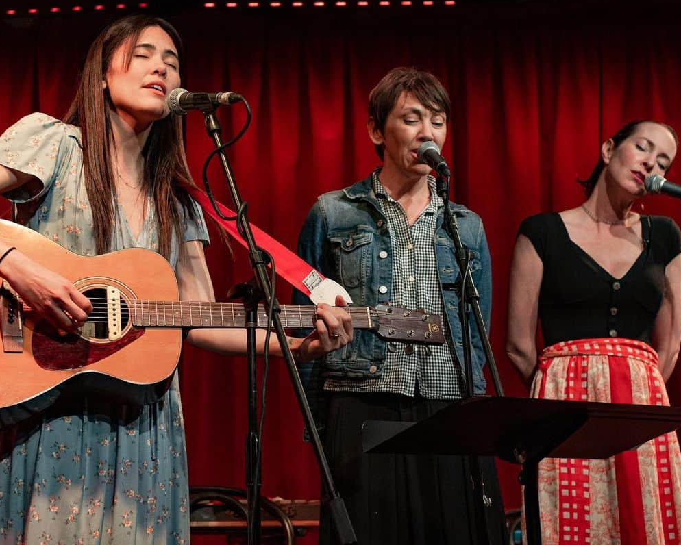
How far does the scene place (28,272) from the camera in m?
2.25

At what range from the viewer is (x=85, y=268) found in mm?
2418

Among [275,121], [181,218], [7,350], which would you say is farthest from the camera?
[275,121]

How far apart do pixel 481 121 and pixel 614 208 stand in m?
1.11

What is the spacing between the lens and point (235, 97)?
2278 mm

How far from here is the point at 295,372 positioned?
2.03 meters

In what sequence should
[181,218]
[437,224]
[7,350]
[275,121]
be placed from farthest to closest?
[275,121], [437,224], [181,218], [7,350]

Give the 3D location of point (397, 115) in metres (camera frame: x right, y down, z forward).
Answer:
(0.22, -0.59, 3.40)

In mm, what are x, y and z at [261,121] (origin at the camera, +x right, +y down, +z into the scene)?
(-417, -796, 4742)

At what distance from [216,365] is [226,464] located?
0.49 meters

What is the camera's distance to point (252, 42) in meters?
4.79

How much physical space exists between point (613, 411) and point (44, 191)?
158cm

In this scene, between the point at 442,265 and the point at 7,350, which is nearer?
the point at 7,350

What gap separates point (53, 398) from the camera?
227 centimetres

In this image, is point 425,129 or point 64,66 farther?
point 64,66

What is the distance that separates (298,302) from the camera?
10.9 feet

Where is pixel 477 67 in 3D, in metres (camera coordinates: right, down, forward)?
(0.73, -1.09, 4.81)

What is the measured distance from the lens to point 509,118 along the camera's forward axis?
4730 millimetres

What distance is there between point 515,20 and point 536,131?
63 cm

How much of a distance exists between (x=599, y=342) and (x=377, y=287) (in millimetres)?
990

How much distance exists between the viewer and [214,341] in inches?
107

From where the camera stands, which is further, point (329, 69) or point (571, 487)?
point (329, 69)

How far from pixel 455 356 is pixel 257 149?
6.68ft
